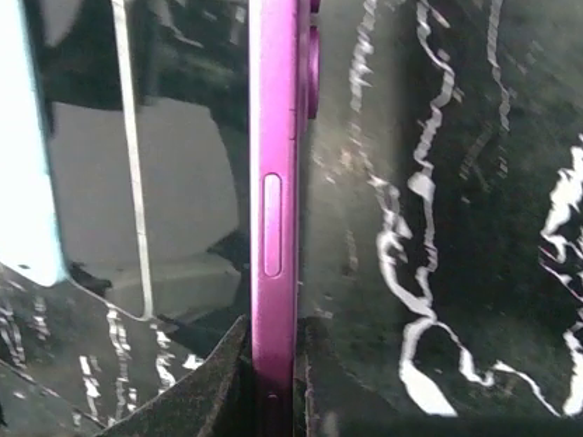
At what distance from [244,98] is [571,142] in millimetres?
106

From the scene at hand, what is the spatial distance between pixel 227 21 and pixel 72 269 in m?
0.168

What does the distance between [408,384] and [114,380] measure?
0.190 meters

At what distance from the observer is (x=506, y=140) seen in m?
0.157

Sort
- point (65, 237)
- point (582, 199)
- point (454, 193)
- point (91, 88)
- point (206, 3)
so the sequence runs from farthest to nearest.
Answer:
point (65, 237), point (91, 88), point (206, 3), point (454, 193), point (582, 199)

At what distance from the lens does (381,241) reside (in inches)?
7.50

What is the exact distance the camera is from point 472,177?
165 mm

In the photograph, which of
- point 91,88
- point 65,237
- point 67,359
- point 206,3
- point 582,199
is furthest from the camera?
point 67,359

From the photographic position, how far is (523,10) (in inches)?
5.75

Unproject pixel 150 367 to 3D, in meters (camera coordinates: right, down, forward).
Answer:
(-0.070, 0.075, 0.300)

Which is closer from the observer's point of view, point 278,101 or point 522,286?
point 278,101

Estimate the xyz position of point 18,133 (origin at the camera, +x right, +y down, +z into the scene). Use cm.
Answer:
(-13.4, -4.1, 30.5)

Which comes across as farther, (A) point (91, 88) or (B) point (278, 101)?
(A) point (91, 88)

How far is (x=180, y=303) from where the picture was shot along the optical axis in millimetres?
264

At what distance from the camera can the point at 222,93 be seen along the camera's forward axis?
0.702 ft

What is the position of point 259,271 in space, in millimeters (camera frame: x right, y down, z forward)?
(-5, 9, 104)

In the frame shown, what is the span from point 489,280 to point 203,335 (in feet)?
0.442

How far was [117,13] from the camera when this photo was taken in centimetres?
23.5

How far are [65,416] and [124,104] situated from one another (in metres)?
0.238

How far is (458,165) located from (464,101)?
1.7 centimetres

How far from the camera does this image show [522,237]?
0.161 metres

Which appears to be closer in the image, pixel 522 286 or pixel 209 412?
pixel 209 412

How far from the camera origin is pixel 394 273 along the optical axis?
7.51 inches
